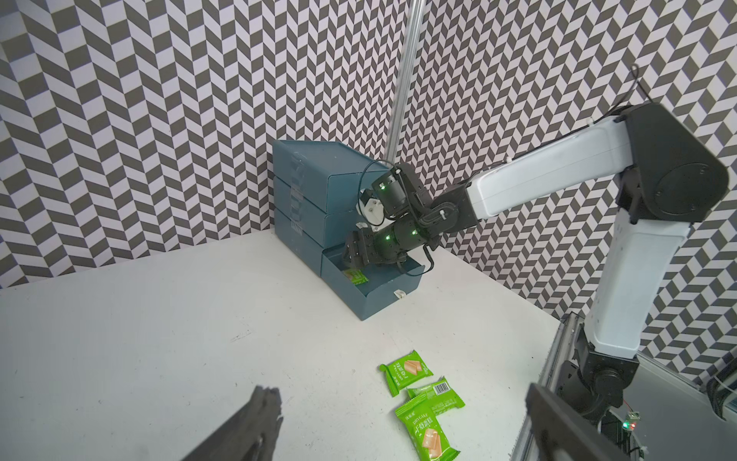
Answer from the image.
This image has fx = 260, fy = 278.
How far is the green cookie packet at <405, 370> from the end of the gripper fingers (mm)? 369 mm
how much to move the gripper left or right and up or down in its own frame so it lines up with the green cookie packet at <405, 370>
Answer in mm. right 28 mm, down 282 mm
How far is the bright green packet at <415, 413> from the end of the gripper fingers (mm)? 331 mm
